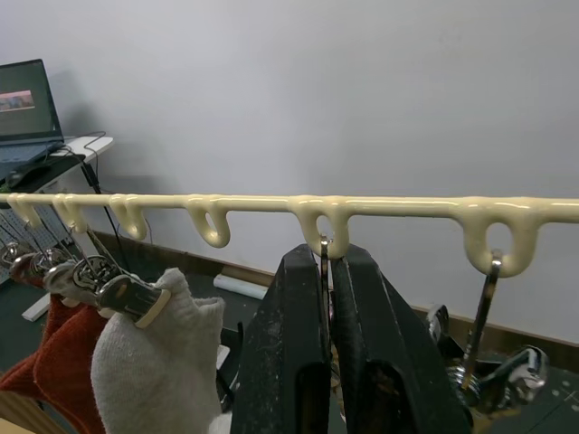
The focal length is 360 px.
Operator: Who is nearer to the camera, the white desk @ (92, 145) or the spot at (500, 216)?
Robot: Of the two, the white desk @ (92, 145) and the spot at (500, 216), the one nearest the camera is the spot at (500, 216).
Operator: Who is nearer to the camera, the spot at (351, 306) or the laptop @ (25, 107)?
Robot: Of the two, the spot at (351, 306) and the laptop @ (25, 107), the one nearest the camera is the spot at (351, 306).
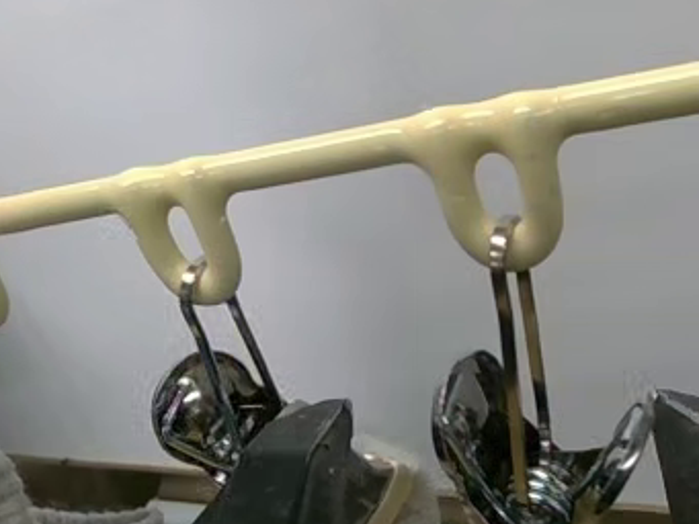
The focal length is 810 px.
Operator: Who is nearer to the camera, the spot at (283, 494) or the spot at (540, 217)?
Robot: Of the two, the spot at (283, 494) and the spot at (540, 217), the one nearest the camera is the spot at (283, 494).
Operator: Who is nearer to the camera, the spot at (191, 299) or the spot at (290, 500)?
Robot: Of the two, the spot at (191, 299) and the spot at (290, 500), the one nearest the camera is the spot at (290, 500).
